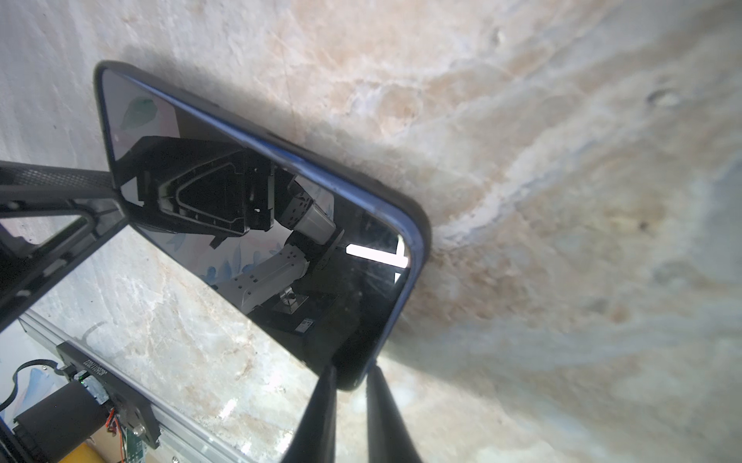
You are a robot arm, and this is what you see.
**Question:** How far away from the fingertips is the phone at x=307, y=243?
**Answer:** Estimated at 49mm.

